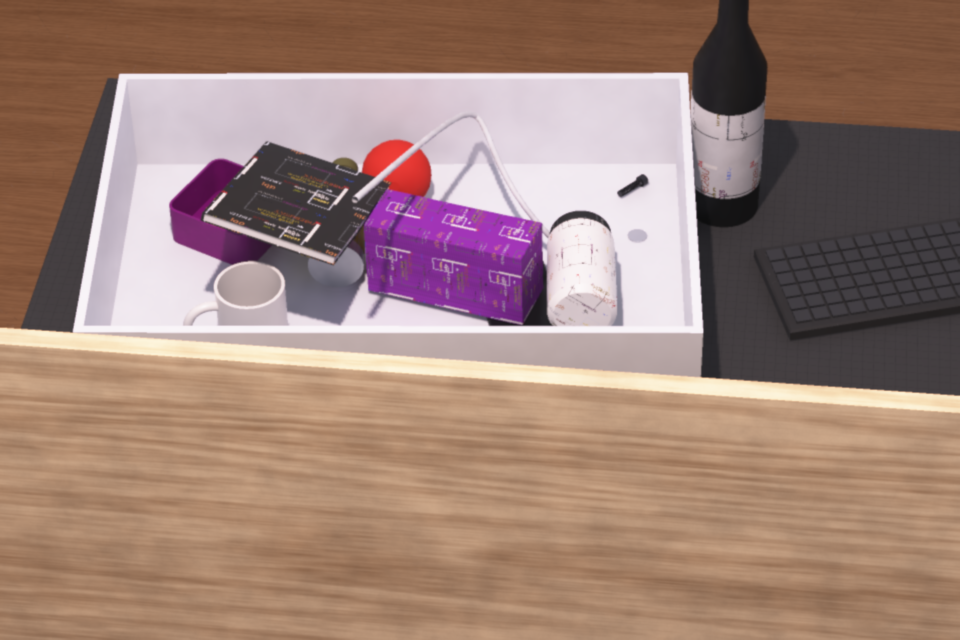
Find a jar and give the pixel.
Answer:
(581, 271)

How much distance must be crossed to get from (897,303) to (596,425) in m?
0.558

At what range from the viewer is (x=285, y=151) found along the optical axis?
2930 mm

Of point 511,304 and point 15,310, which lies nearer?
point 511,304

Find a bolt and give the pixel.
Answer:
[633,185]

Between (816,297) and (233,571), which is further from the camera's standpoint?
(816,297)

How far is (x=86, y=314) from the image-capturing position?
107.20 inches

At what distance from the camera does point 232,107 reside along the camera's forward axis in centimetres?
300.8

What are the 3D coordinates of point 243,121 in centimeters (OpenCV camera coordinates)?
(-25.3, -21.2, 302.1)

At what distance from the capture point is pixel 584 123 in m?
3.015

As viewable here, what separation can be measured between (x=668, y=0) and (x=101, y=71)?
0.921 m

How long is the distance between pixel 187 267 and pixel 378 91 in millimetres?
276

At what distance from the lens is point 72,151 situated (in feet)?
14.212

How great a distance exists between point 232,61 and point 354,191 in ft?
5.417

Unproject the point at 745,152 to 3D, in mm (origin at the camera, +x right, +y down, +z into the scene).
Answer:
(274, -173, 2914)

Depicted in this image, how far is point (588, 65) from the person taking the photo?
447.0 cm

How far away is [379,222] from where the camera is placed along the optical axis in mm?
2845

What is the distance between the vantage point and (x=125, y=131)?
297.5 cm
